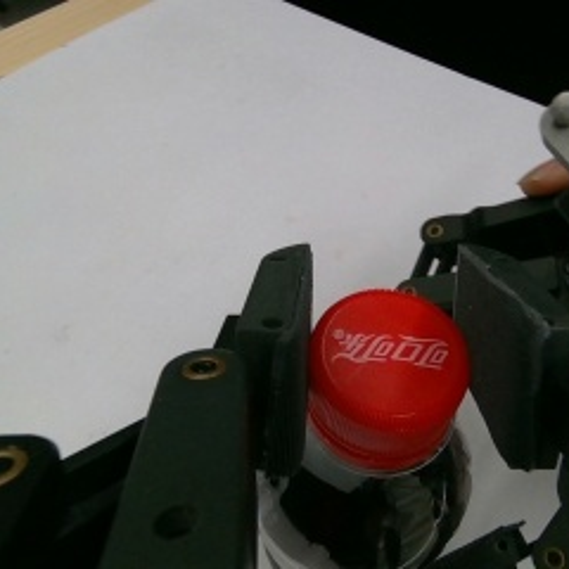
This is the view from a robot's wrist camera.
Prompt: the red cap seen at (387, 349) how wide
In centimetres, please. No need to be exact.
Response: About 3 cm.

